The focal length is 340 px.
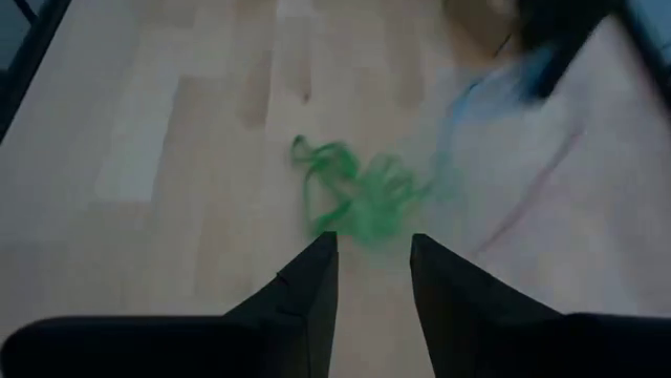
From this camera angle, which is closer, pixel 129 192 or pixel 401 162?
pixel 129 192

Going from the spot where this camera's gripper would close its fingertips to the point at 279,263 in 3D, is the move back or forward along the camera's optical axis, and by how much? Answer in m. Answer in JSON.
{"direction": "forward", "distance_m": 0.160}

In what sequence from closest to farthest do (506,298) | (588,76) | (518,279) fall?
(506,298) < (518,279) < (588,76)

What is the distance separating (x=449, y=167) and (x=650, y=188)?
0.813 ft

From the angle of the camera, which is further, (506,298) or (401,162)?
(401,162)

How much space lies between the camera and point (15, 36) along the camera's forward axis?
310mm

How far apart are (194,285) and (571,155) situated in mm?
406

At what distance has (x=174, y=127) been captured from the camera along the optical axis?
0.990ft

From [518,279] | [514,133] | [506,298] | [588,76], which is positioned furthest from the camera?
[588,76]

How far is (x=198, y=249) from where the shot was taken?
262mm

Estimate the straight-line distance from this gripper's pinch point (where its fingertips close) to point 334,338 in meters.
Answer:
0.171

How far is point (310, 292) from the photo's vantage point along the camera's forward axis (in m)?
0.067

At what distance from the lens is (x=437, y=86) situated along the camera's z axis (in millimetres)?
385

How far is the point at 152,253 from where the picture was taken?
0.254 metres

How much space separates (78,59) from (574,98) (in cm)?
55.0

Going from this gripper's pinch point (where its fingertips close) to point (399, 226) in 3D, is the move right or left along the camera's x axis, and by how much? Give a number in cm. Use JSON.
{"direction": "right", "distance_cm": 4.3}

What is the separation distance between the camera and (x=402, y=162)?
1.090ft

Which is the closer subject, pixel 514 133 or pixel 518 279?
pixel 518 279

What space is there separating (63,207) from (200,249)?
0.108 meters

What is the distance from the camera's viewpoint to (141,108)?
0.303 metres

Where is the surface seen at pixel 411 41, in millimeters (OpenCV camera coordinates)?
(87, -180, 410)

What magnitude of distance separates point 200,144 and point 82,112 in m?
0.104

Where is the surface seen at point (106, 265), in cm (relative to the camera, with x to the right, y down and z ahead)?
(-16.9, 5.4, 24.4)

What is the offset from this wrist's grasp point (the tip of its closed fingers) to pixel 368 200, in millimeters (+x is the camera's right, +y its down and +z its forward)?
(16, -10, 199)

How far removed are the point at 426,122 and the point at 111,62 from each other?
31.4 cm

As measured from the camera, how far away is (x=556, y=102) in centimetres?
41.4

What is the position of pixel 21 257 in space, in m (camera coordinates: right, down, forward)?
(-0.223, 0.047, 0.236)
